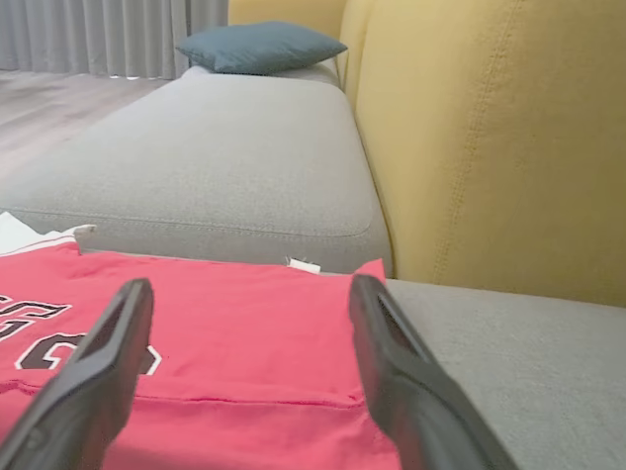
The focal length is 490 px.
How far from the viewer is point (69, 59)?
3.580 m

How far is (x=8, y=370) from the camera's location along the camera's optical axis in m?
0.251

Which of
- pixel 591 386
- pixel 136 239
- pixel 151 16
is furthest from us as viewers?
pixel 151 16

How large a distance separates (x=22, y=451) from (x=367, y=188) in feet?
2.313

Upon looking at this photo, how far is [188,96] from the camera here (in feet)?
3.734

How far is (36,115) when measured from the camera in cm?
236.6

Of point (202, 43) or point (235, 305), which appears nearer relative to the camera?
point (235, 305)

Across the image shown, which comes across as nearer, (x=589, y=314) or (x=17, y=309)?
(x=17, y=309)

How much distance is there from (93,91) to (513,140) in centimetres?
316.3

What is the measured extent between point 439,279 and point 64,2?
3.894 metres

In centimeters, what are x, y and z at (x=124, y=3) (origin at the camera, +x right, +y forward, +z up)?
(-136.7, 342.7, 168.5)

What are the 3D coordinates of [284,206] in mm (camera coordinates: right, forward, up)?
(-37, 620, 36)

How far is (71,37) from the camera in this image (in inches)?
138.43

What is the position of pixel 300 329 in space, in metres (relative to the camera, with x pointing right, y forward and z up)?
(-0.009, 0.315, -0.061)

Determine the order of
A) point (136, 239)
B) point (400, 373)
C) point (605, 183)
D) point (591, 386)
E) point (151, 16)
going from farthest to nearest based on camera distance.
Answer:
1. point (151, 16)
2. point (136, 239)
3. point (605, 183)
4. point (591, 386)
5. point (400, 373)

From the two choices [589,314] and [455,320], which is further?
[589,314]

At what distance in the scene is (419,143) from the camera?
603 millimetres

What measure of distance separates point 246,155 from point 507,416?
54.7 cm

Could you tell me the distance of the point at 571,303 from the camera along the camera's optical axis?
17.86 inches

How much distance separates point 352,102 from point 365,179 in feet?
2.757

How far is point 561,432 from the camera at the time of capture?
0.911 ft

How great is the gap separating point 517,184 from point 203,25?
3.490 meters

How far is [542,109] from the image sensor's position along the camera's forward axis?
46.8 centimetres
